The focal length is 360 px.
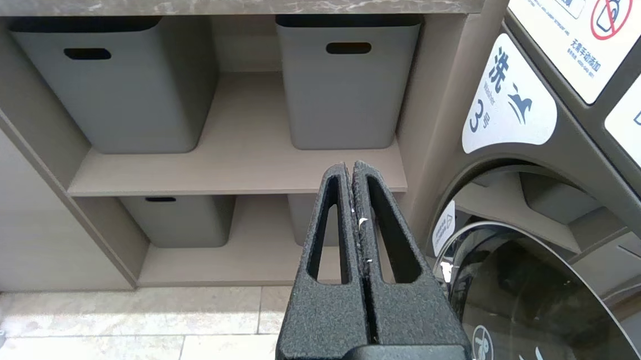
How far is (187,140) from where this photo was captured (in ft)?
2.613

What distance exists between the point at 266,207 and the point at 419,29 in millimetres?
784

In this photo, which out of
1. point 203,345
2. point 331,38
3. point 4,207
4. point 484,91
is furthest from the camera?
point 203,345

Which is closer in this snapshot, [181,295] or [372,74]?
[372,74]

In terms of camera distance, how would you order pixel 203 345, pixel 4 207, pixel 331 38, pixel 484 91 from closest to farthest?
1. pixel 484 91
2. pixel 331 38
3. pixel 4 207
4. pixel 203 345

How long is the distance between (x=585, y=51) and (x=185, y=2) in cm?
40.5

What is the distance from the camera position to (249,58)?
0.999 m

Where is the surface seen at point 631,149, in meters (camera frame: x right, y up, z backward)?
(0.190, 0.019, -0.219)

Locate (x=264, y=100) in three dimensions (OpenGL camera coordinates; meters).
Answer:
(-0.146, 0.210, -0.958)

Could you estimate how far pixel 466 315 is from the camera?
0.482 metres

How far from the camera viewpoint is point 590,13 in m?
0.250

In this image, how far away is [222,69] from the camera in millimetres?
1030

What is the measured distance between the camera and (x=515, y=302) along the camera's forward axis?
14.82 inches

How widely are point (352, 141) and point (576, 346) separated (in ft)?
1.889

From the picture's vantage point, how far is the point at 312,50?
636 millimetres

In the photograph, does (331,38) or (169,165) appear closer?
(331,38)

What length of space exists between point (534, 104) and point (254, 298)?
92.8cm

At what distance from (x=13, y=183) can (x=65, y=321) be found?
50.1 cm

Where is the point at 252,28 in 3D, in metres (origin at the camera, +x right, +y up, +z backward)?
(-0.174, 0.388, -0.934)

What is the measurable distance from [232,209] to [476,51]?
89.8cm

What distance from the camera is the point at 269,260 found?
1096 mm

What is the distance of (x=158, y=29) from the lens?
621 millimetres

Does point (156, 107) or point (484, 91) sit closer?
point (484, 91)
